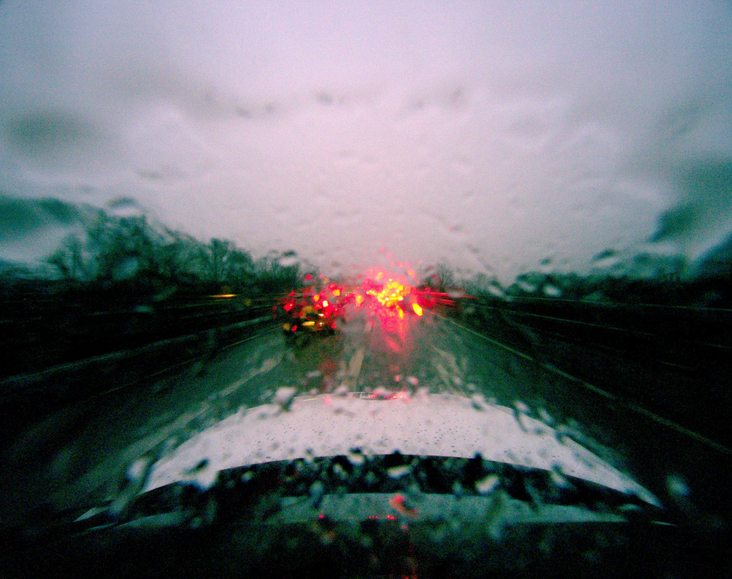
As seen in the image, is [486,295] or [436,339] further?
[486,295]

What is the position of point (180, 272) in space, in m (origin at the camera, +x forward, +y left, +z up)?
(29.44, 20.55, 1.64)

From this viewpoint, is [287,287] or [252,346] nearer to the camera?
[252,346]

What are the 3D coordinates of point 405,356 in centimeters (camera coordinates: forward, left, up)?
(622, -78, -153)

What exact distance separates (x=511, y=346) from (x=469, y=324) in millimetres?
4093

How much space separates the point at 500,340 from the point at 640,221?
4199mm

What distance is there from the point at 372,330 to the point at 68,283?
48.4 metres

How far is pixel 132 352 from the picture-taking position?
712cm

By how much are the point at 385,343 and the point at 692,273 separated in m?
13.3

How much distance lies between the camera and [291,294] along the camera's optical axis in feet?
25.8

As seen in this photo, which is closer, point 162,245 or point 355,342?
point 355,342

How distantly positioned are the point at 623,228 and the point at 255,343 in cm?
813

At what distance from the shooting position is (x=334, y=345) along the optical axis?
7.56 metres

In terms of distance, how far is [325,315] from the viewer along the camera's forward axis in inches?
307

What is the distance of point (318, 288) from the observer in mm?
7875

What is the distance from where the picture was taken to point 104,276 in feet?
124

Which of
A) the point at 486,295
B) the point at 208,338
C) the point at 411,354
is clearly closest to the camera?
the point at 411,354

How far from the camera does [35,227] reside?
32903mm

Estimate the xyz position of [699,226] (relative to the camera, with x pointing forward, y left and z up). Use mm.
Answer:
(10908, -13099, 2429)

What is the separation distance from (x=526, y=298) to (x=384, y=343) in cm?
433

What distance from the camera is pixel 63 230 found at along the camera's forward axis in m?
34.7

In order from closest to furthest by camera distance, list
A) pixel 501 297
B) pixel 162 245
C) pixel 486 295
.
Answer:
pixel 501 297
pixel 486 295
pixel 162 245

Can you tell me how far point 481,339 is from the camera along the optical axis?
8078 mm
